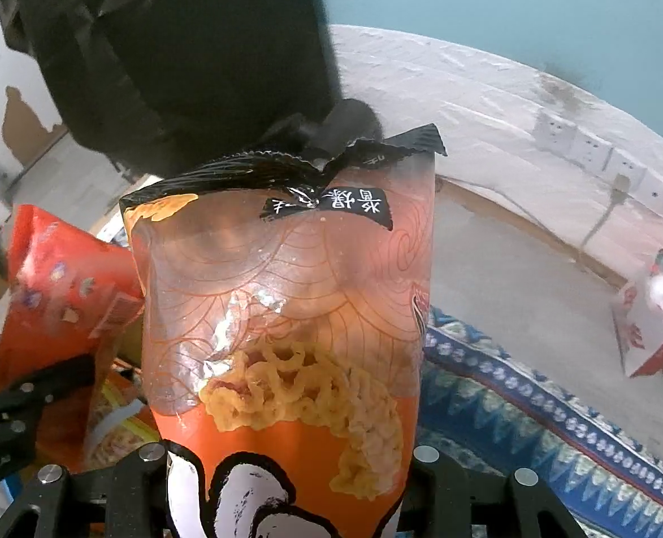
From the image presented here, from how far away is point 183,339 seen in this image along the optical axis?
0.07 metres

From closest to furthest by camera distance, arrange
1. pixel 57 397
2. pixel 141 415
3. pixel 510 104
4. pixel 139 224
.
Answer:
1. pixel 139 224
2. pixel 57 397
3. pixel 141 415
4. pixel 510 104

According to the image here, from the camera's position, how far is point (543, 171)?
0.66 metres

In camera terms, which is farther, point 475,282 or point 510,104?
point 475,282

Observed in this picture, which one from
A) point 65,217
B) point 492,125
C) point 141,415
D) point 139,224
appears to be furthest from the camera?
point 65,217

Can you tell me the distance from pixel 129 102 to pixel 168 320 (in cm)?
58.9

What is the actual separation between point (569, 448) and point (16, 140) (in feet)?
9.04

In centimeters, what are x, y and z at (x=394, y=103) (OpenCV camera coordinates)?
(16.6, -41.2, 79.3)

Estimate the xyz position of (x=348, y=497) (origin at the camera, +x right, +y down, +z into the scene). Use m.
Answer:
(0.005, 0.045, 0.059)

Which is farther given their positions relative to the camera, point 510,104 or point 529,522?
point 510,104

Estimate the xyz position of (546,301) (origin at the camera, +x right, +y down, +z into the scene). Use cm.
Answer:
(50.4, 6.3, 69.7)

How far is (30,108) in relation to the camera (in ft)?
4.76

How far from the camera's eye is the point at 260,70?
63.0cm

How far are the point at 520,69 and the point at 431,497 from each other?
73.1 cm

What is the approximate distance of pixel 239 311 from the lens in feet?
0.23

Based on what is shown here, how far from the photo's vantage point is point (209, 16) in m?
0.47

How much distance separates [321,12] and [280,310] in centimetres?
86.4

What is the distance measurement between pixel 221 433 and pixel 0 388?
5.74 inches

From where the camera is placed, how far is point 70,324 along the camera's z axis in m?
0.13

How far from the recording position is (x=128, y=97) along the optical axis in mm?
469

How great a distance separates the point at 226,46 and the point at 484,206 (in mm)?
705

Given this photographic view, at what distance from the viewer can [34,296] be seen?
4.81 inches

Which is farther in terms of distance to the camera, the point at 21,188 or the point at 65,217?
the point at 21,188
